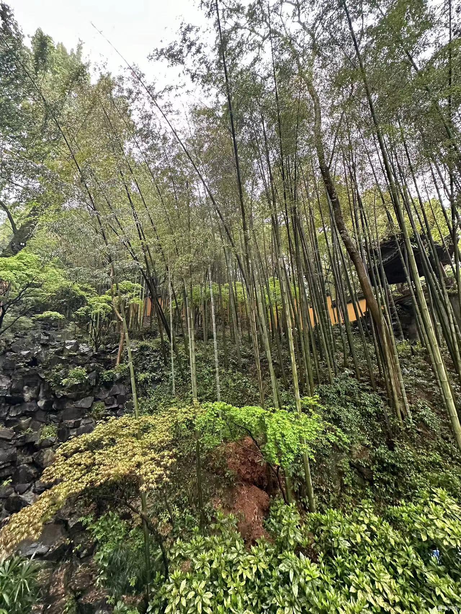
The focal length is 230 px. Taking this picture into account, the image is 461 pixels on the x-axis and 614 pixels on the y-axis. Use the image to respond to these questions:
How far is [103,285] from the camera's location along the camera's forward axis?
10.2 m

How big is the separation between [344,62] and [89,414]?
8.34m

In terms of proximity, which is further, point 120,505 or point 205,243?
point 205,243

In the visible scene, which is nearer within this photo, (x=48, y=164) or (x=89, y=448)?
(x=89, y=448)

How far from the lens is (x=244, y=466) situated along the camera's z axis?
3.89 metres

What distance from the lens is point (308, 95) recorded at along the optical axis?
4.18m

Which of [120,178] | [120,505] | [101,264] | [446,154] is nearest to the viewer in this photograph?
[446,154]

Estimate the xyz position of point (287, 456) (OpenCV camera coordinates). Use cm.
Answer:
(62, 163, 252)

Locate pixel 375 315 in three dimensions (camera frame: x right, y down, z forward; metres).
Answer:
(2.44, 0.14, 3.91)

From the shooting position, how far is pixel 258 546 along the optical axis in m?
2.30

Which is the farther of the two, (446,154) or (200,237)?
(200,237)

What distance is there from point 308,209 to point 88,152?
5.13 meters

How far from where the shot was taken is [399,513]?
2283 millimetres

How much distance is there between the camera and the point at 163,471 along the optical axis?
2.64 meters

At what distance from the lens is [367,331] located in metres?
7.14

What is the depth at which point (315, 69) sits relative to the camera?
3.96 metres

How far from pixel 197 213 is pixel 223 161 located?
1.37m

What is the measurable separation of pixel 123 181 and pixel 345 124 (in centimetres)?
437

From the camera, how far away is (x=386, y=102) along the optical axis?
3.09 m

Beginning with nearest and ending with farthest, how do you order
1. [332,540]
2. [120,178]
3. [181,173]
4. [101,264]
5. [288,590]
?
[288,590] → [332,540] → [120,178] → [181,173] → [101,264]

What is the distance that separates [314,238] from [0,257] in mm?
7699

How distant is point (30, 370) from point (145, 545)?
5321 mm

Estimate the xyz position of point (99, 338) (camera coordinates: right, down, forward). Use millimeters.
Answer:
(-4757, 1142, 8469)
